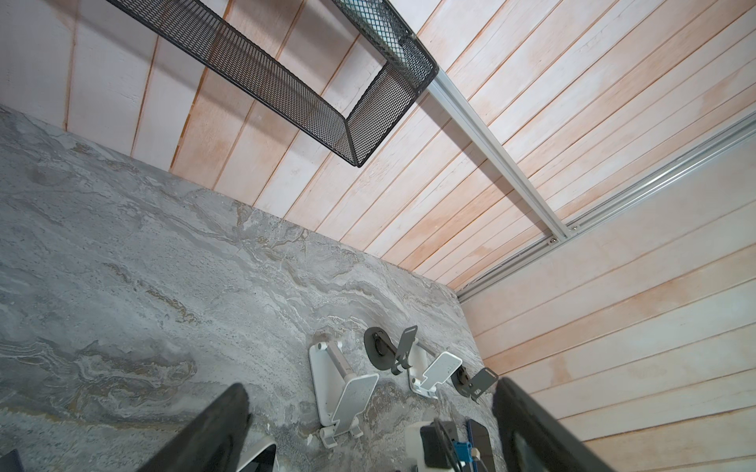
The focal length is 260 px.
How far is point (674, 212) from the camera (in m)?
0.65
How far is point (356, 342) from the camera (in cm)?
51.7
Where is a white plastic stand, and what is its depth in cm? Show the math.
Position in the image: (345, 389)
Edge pixels: (315, 396), (373, 389)
Size in pixels = sqrt((373 - 315)^2 + (396 - 389)^2) = 58 px
True size ≈ 8.7 cm
Distance = focal length * true size / size in pixels = 260 * 8.7 / 58 = 39.0 cm
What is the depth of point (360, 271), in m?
0.64
